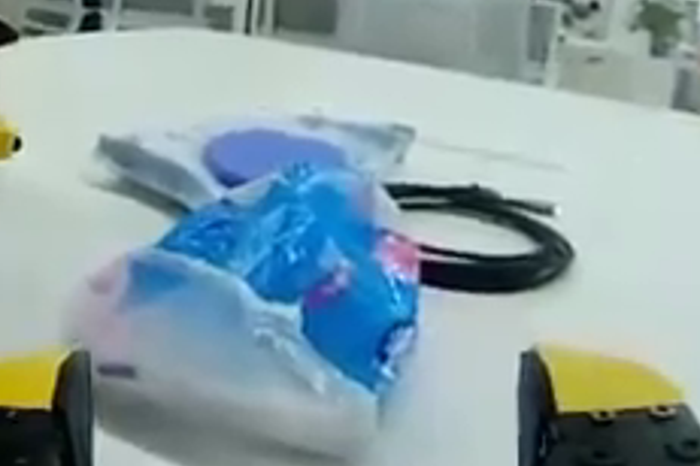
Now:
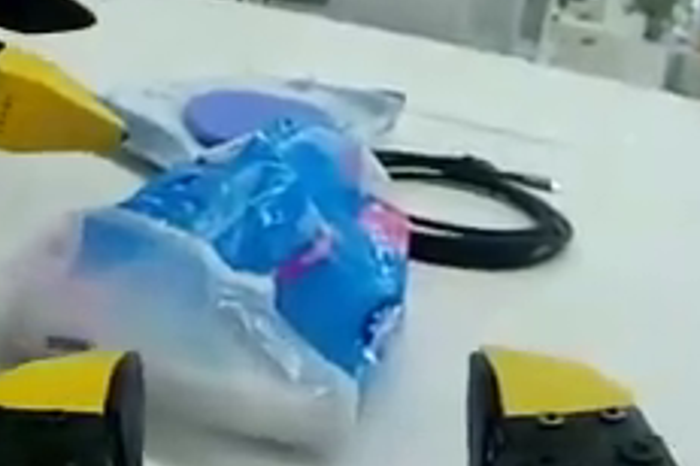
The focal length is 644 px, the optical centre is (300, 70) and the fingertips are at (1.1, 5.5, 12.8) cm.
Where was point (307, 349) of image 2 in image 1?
[331, 368]
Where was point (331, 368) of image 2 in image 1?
[352, 384]
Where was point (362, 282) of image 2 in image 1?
[377, 308]
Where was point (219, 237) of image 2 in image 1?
[251, 272]
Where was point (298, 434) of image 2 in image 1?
[326, 444]
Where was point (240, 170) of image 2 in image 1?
[267, 213]
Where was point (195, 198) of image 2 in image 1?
[228, 238]
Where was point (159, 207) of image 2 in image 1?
[197, 247]
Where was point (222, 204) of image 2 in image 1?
[252, 243]
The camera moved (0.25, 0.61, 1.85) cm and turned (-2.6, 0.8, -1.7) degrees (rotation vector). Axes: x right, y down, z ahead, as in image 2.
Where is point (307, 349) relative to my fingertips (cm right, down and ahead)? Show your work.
In image 1: (331, 368)
Lens distortion: too large to triangulate
Depth ≈ 14.3 cm
Right of the camera ≈ 0.2 cm
Down from the camera ≈ 6.7 cm
From the fingertips = (right, down, depth) - fingertips = (0.2, 6.7, 14.3) - (1.1, 5.5, 12.8) = (-0.9, 1.2, 1.5) cm
Between the fingers? no
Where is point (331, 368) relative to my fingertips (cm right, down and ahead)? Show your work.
In image 1: (352, 384)
Lens distortion: too large to triangulate
Depth ≈ 14.1 cm
Right of the camera ≈ 0.7 cm
Down from the camera ≈ 7.1 cm
From the fingertips = (right, down, depth) - fingertips = (0.7, 7.1, 14.1) - (1.1, 5.5, 12.8) = (-0.4, 1.6, 1.3) cm
Between the fingers? maybe
